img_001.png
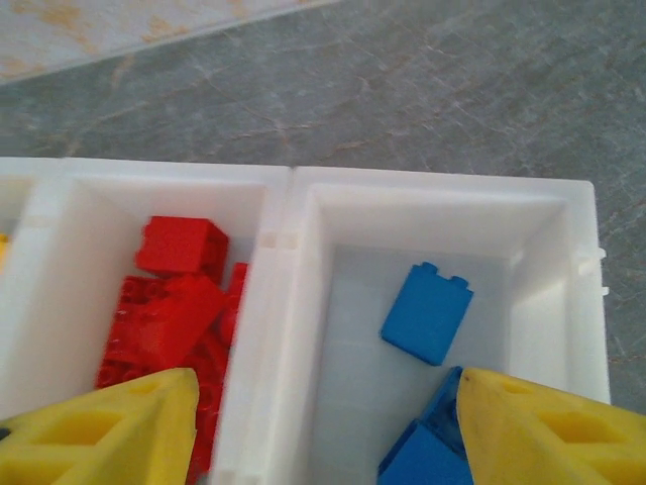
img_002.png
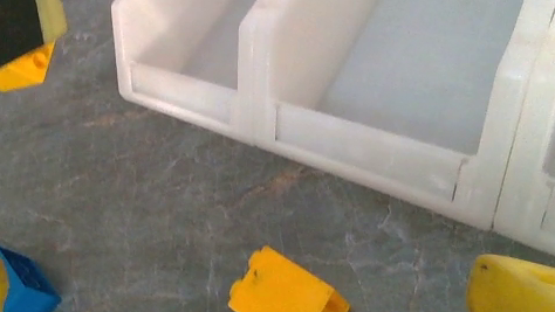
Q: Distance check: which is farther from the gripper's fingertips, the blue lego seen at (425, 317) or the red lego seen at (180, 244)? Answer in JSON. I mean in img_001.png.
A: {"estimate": "red lego"}
